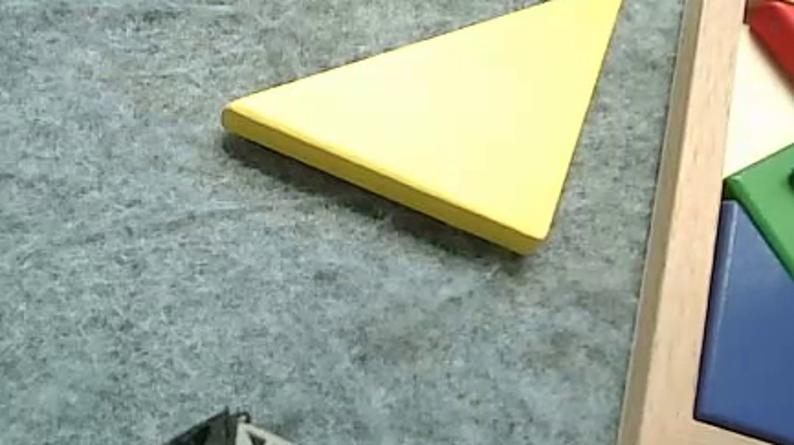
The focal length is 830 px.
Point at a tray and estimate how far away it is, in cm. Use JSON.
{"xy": [666, 244], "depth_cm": 16.5}
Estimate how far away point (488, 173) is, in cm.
16.3
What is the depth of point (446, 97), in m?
0.17
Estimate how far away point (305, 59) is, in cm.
17.7
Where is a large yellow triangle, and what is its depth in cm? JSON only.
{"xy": [464, 107], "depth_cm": 16.7}
